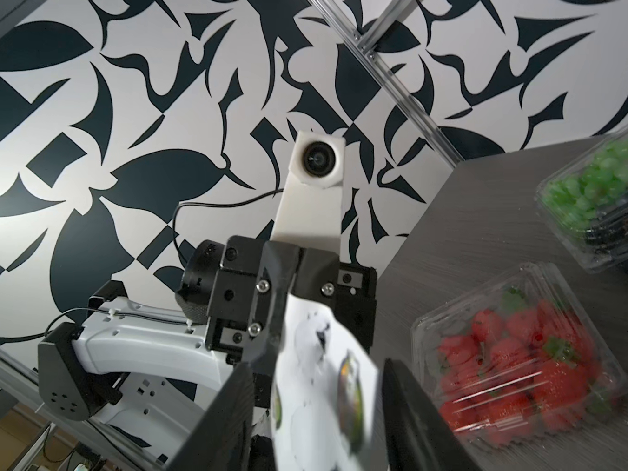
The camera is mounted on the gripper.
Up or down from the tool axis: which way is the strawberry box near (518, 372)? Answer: Down.
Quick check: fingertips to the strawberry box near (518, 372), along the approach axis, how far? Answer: 151 mm.
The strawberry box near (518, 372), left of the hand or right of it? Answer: Right.
